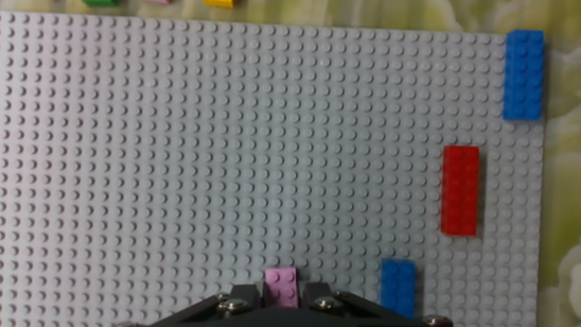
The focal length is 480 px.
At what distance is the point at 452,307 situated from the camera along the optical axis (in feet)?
0.858

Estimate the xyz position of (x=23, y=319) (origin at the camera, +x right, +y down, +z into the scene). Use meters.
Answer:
(-0.144, 0.084, 0.261)

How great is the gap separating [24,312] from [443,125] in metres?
0.248

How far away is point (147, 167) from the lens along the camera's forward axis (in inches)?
10.25

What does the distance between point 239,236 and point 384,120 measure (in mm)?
101

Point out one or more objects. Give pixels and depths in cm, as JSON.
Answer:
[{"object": "grey baseplate", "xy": [212, 162], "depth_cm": 26.2}]

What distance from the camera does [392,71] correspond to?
264mm

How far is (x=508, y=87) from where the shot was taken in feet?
0.852

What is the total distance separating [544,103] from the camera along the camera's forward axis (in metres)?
0.265

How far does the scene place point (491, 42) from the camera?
0.864 ft

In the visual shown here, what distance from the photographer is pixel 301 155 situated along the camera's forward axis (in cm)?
26.2

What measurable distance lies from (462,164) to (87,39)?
213 millimetres

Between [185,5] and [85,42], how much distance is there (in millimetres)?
58

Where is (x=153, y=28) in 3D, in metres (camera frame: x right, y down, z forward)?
(-0.075, -0.074, 0.261)

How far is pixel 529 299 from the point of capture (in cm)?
26.2
